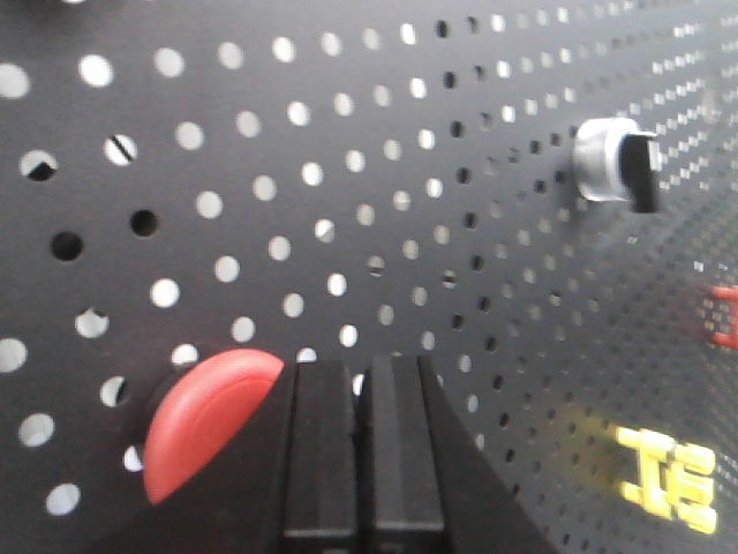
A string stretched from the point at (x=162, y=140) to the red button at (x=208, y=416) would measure 67 mm.
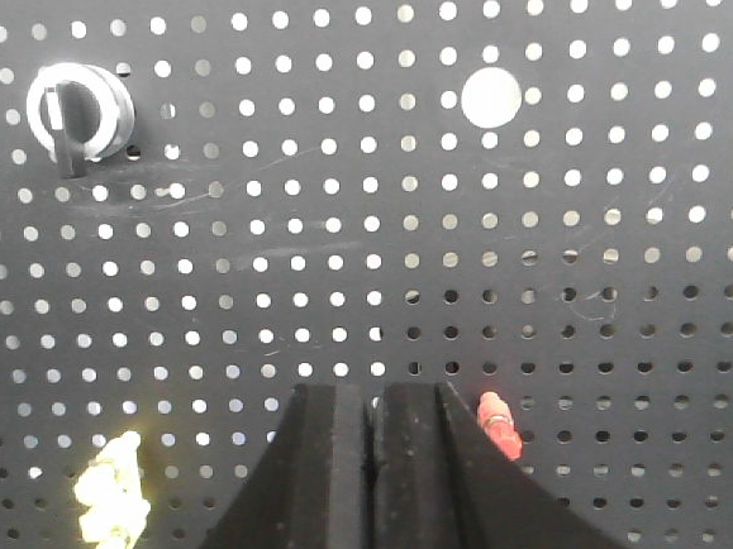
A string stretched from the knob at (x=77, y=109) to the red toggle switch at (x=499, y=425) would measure 210 mm.
